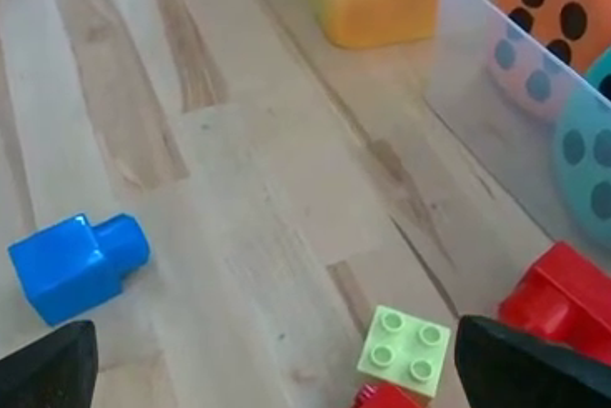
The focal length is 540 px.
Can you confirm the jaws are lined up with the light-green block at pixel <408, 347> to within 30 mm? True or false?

False.

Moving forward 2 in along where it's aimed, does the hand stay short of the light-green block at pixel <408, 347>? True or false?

True.

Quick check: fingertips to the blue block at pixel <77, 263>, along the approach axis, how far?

12.6 cm in the pointing direction.

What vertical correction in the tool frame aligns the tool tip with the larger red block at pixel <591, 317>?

The gripper's vertical error to the larger red block at pixel <591, 317>, expressed in its own frame, is 4.2 cm down.

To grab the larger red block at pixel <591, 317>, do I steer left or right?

Right, as far as I can tell.

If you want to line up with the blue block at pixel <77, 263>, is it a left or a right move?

Pretty sure it's left.

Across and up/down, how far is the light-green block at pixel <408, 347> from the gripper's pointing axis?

Move the gripper 5.8 cm right and 5.7 cm down.

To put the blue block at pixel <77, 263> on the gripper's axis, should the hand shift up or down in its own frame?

In gripper coordinates, the vertical direction toward the blue block at pixel <77, 263> is down.

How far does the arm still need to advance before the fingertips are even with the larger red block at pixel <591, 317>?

Around 9.6 cm forward.

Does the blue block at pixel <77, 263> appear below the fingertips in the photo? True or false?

False.

